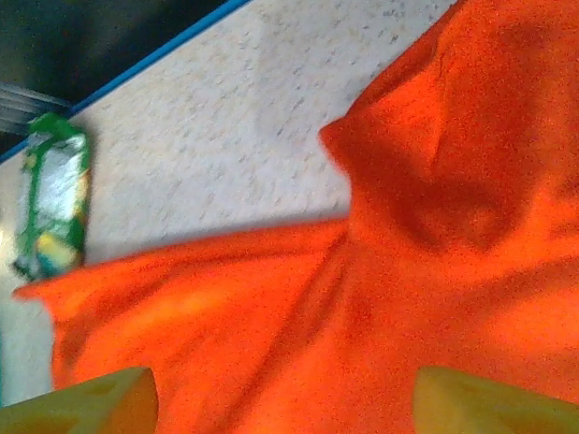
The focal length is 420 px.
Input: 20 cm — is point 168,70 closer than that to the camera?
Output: no
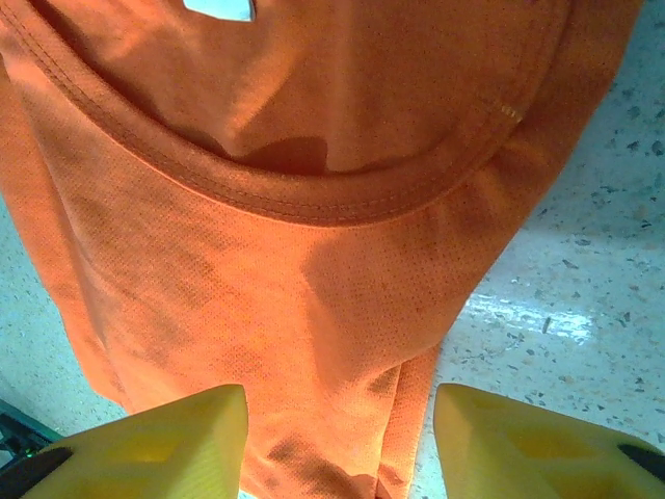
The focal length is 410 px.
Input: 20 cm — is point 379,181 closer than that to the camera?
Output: yes
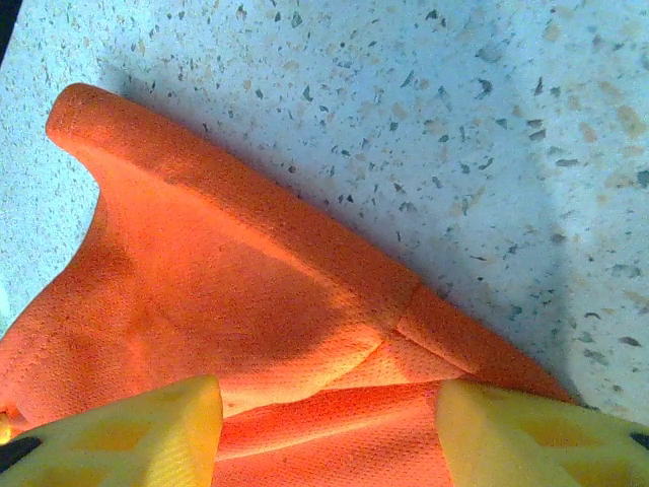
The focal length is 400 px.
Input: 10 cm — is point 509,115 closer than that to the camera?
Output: yes
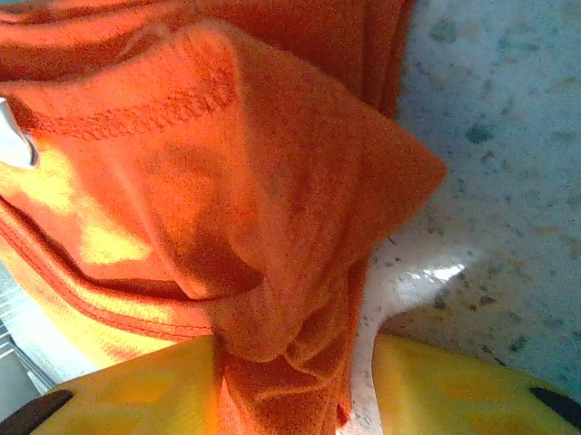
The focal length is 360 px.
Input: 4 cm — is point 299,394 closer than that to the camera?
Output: no
